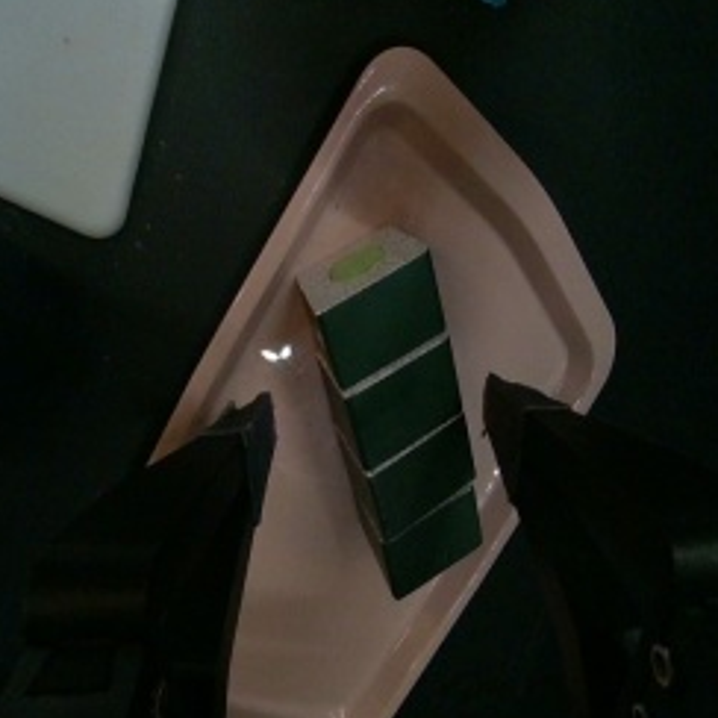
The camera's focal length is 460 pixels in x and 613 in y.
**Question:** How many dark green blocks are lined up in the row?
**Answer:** There are four dark green blocks in the row.

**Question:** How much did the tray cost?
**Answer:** Can't tell from the photo.

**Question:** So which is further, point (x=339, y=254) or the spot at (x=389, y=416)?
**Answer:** point (x=339, y=254)

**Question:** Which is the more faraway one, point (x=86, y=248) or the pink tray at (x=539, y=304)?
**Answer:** pink tray at (x=539, y=304)

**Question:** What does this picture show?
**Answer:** A gripper's two dark jaws are positioned around a row of dark green blocks with pale edges in a pinkish tray on a dark surface, with the corner of a white board at the upper left.

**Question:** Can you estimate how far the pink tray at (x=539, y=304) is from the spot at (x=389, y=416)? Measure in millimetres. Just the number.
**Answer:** 97

